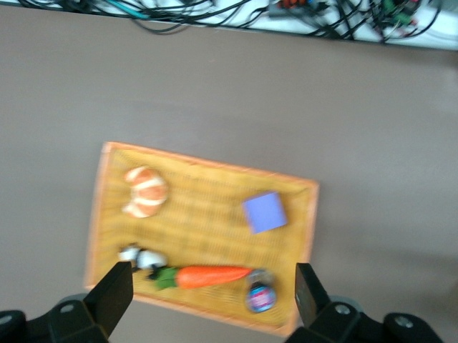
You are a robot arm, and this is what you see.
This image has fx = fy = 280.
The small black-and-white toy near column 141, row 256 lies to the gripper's left.
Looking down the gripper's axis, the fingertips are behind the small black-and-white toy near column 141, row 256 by 37 centimeters.
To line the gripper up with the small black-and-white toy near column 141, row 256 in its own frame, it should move 17 centimeters left and 13 centimeters down.
